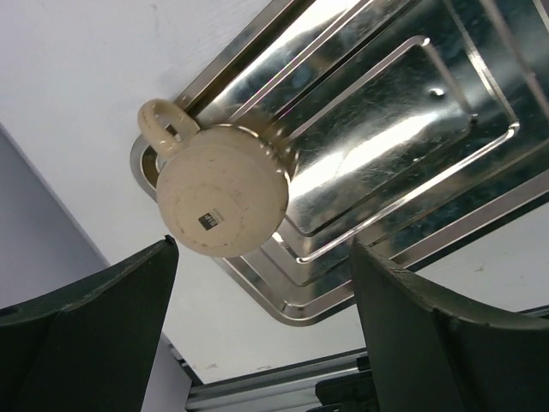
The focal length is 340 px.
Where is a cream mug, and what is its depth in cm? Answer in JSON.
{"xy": [221, 184], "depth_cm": 22.0}
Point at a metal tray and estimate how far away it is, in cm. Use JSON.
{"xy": [408, 105], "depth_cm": 26.5}
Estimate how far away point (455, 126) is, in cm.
26.7
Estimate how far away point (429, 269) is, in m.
0.328
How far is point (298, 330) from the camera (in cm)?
38.4
